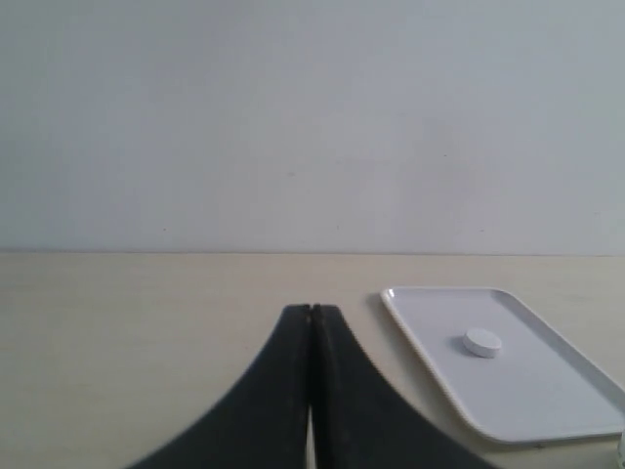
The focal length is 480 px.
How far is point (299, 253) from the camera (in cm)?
73.5
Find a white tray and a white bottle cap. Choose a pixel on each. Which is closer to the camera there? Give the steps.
White tray: at (539, 391), depth ~ 49.4 cm
White bottle cap: at (480, 342), depth ~ 54.7 cm
Compare the depths: 49.4 < 54.7
Closer to the camera: white tray
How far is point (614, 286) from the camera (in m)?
0.757
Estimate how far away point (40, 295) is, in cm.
55.5
